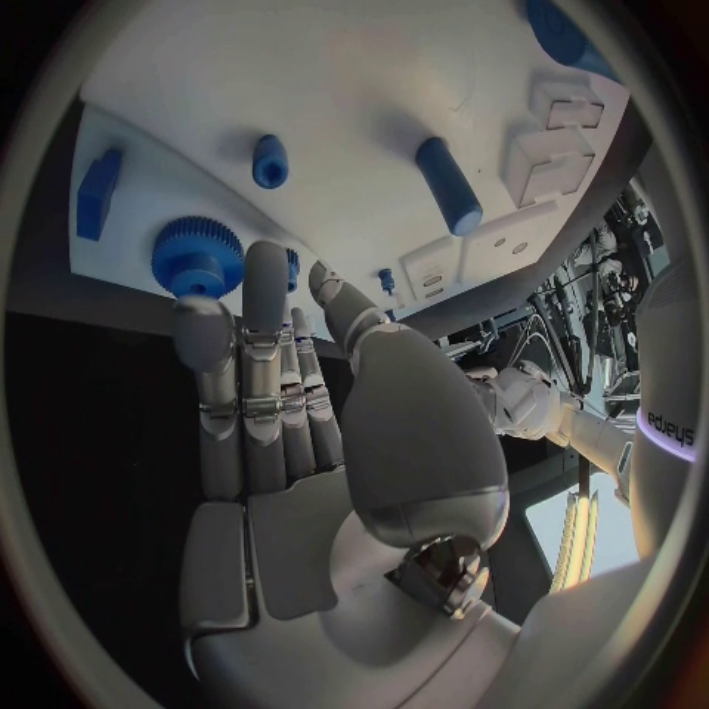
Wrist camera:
Which one is closer up, the spot at pixel x=495, y=219 or the spot at pixel x=483, y=350? The spot at pixel x=495, y=219 is in front.
Find the real distance, not the image one, between the spot at pixel x=483, y=350 and the spot at pixel x=495, y=219. I need it in cm. Around 153.0 cm, point to point.
Is the spot at pixel x=389, y=135 located more distant from the camera compared to the spot at pixel x=307, y=253? No
quick q: the spot at pixel x=471, y=207 under 3 cm from the cam? No
Checking: how far is the spot at pixel x=440, y=242 from my camera right now? I need it in cm. Looks like 15.8 cm.
